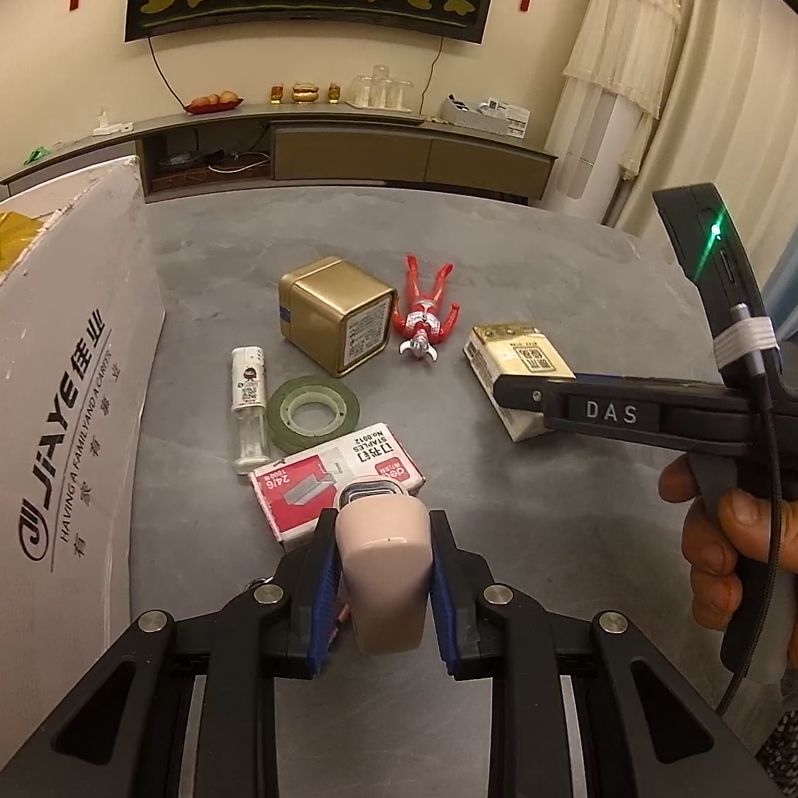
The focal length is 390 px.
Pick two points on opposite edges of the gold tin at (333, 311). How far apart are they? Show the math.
Physical span: about 5.8 cm
Edges: (303, 350), (364, 272)
Span in the image = sqrt((364 - 303)^2 + (350 - 272)^2) = 99 px
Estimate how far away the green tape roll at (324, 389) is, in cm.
20.6
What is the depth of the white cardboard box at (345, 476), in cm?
17.6
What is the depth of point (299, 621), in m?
0.072
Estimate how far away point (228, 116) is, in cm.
93.3
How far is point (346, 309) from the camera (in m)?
0.192
